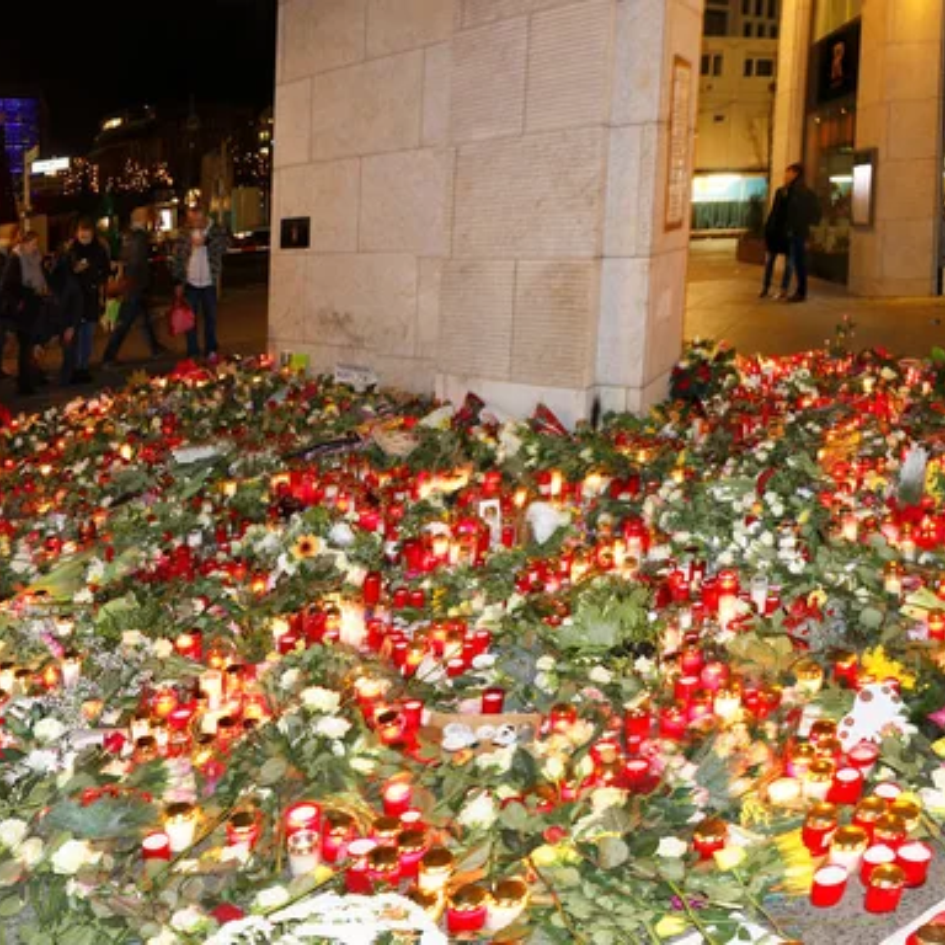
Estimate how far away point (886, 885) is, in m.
4.164
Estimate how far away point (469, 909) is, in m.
3.902
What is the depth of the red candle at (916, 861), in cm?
430.9
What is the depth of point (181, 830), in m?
4.434
